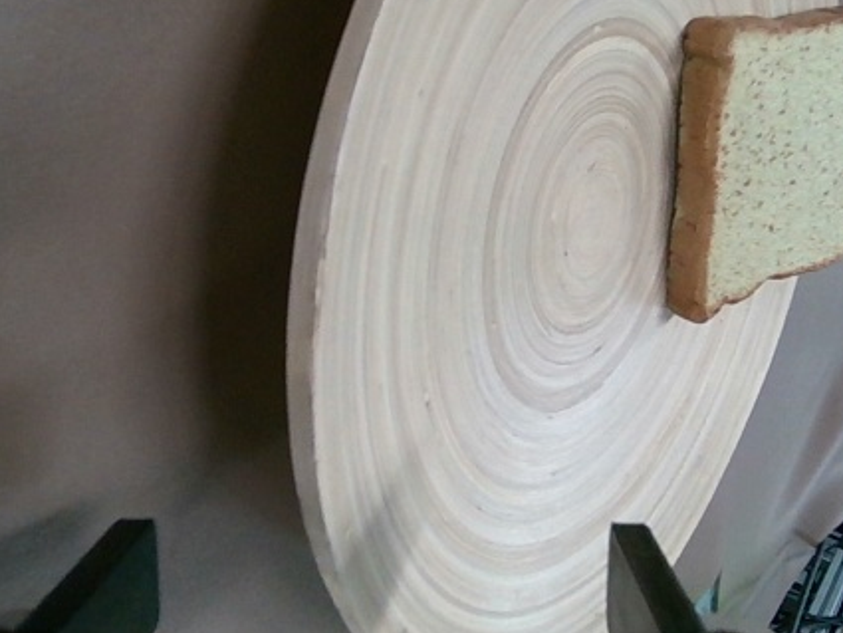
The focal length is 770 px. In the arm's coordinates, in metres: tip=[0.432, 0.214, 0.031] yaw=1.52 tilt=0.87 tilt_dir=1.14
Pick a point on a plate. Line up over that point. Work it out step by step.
Plate: pixel (530, 360)
Going straight down, the gripper lands at: (374, 531)
Offset right in the image ~ 0.091 m
Offset up in the image ~ -0.006 m, ignoring height (the point only appears above the landing spot because of the viewpoint)
Image right, in the arm's axes = (cos(yaw), sin(yaw)) = (cos(1.52), sin(1.52)) = (0.051, 0.999)
Image up, in the arm's axes = (-sin(yaw), cos(yaw)) = (-0.999, 0.051)
Move = offset right * image right + offset up * image up = 0.091 * (0.051, 0.999) + (-0.006) * (-0.999, 0.051) = (0.011, 0.091) m
Goal = tip + move = (0.432, 0.214) + (0.011, 0.091) = (0.443, 0.305) m
Length of the move = sqrt(0.011**2 + 0.091**2) = 0.092 m
Lined up already (within 0.02 m)? 0.092 >= 0.02, so no
